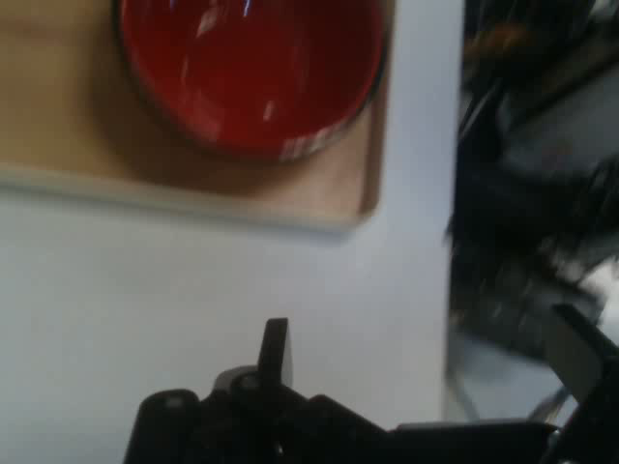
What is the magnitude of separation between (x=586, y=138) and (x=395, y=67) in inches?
13.22

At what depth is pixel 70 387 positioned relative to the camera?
33.3 centimetres

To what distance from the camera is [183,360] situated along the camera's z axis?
0.351 metres

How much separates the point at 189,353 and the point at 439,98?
250mm

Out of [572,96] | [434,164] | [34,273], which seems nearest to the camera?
[34,273]

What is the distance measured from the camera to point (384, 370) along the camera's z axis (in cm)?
38.1

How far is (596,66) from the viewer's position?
57.8 cm

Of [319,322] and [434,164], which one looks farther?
[434,164]

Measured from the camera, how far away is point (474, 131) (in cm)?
75.0

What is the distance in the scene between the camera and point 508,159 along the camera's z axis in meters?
0.762

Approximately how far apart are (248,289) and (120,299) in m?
0.076

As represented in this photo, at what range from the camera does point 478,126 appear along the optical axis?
746mm

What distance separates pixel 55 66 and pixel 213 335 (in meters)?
0.189

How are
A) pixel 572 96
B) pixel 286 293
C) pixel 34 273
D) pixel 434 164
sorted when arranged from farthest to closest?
pixel 572 96 > pixel 434 164 > pixel 286 293 > pixel 34 273

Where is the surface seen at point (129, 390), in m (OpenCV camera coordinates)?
(-0.104, 0.092, 0.341)

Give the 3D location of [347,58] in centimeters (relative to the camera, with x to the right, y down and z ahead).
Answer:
(2.3, -10.7, 36.2)

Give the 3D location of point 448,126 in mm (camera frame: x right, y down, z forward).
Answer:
(100, -76, 425)

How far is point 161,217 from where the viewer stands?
36.2 centimetres

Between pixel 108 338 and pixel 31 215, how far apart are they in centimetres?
8.5

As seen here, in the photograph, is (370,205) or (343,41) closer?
(343,41)

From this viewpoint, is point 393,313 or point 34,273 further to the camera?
point 393,313

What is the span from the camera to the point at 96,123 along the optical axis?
1.173 feet

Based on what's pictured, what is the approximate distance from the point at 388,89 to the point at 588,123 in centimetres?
32.6
